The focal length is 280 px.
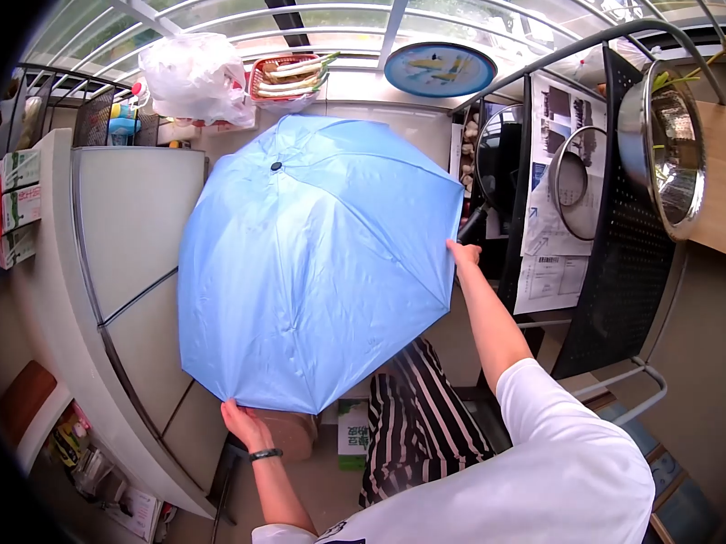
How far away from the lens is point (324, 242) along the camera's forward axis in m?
0.523

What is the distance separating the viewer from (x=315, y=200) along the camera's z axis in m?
0.518

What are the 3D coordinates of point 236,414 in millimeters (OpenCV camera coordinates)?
(-234, 255, 421)

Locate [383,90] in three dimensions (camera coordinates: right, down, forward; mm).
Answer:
(58, -679, 889)

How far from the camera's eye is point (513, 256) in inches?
21.32

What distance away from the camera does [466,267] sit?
53.9 centimetres

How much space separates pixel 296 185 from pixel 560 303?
712 millimetres

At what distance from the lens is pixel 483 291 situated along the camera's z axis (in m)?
0.479

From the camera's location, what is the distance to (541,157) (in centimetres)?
47.0

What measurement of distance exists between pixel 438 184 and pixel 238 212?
47.9 cm

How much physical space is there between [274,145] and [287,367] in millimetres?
498

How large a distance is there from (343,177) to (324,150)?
9.7 centimetres

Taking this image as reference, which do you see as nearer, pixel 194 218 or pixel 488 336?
pixel 488 336

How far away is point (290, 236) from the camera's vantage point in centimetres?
49.9

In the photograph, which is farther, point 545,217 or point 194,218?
point 194,218

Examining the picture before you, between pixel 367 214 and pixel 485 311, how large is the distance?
29.2 centimetres

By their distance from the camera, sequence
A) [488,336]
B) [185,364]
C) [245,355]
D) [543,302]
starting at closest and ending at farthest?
1. [488,336]
2. [245,355]
3. [185,364]
4. [543,302]

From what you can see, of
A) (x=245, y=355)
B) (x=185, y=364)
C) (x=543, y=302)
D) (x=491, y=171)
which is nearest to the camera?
(x=245, y=355)

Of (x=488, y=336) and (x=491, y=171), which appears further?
(x=491, y=171)

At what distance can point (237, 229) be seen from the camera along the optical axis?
513 millimetres

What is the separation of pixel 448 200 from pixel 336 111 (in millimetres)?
1287

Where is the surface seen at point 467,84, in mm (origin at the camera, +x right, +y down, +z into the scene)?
(353, -670, 778)

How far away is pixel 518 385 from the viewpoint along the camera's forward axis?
0.301 meters
